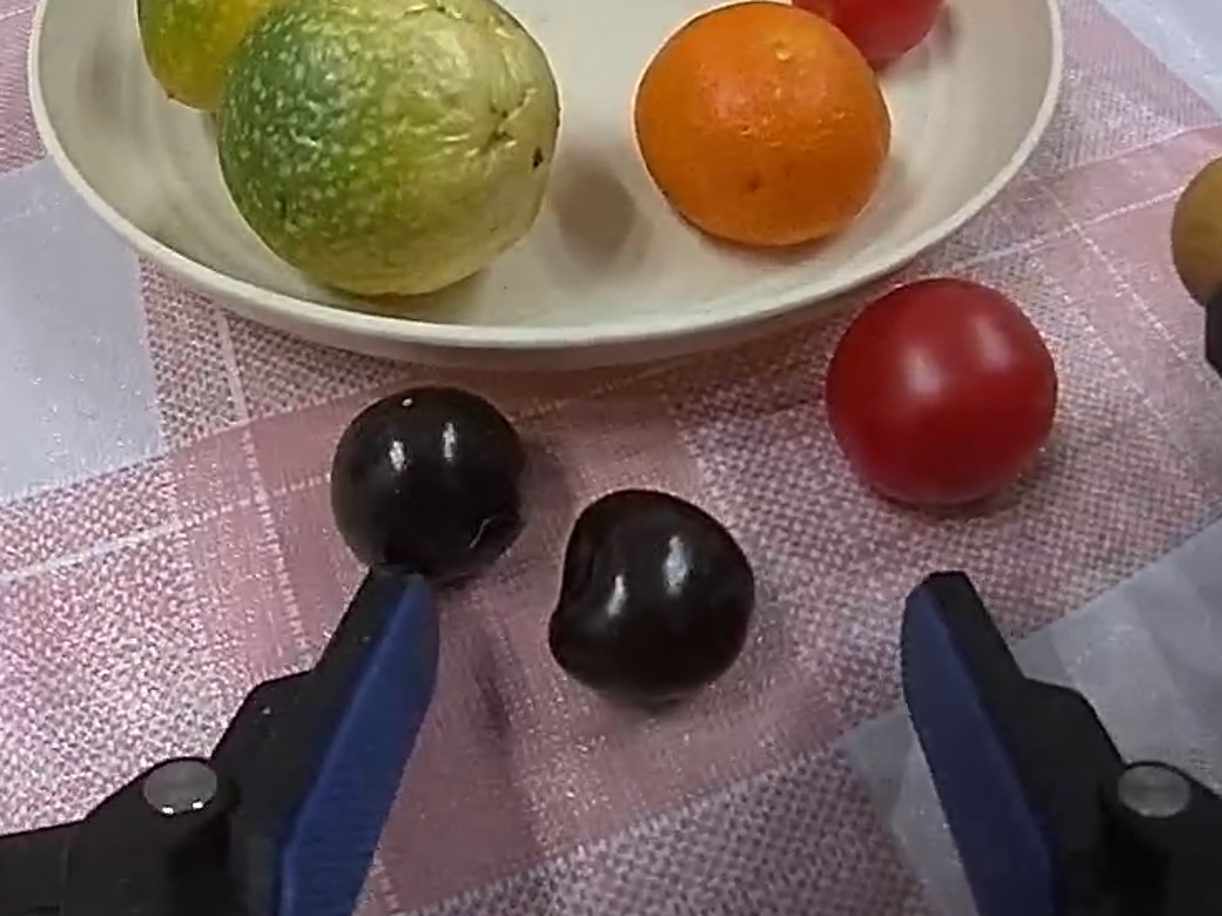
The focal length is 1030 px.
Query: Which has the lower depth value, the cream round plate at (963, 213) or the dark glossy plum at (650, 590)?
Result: the dark glossy plum
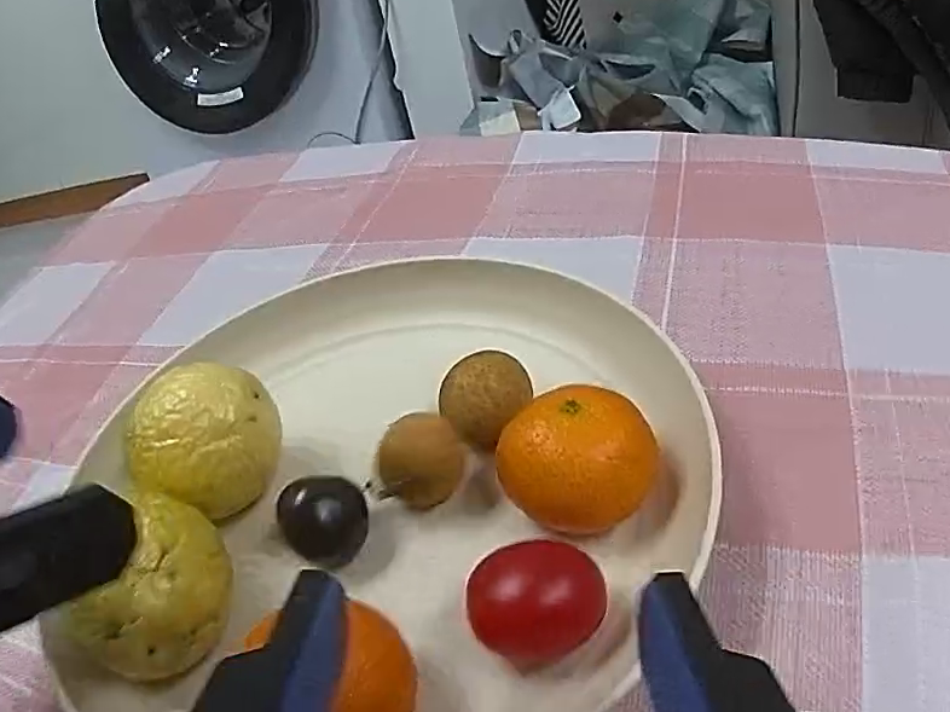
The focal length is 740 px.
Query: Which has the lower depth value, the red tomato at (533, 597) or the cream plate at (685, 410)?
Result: the red tomato
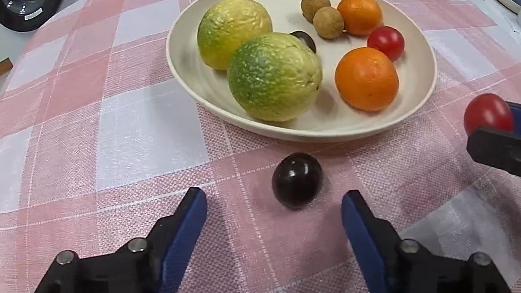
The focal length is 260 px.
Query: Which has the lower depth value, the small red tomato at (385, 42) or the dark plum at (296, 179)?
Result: the dark plum
